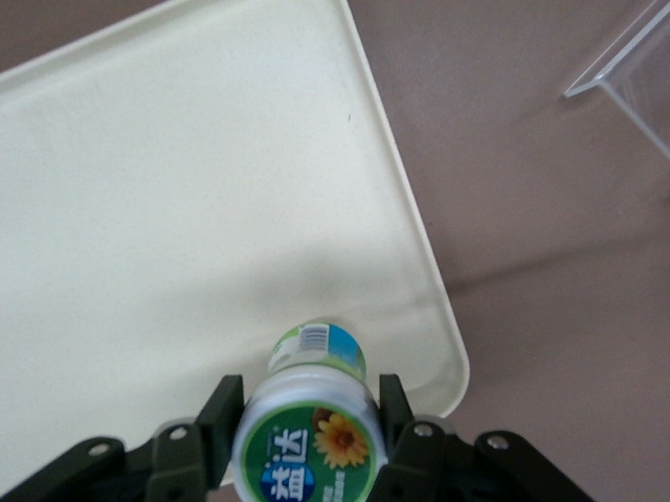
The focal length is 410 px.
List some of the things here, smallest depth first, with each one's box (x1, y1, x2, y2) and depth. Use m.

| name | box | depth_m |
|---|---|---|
| clear plastic container | [232, 323, 386, 502] | 0.135 |
| clear plastic container | [564, 0, 670, 159] | 0.213 |
| white tray | [0, 0, 468, 490] | 0.232 |

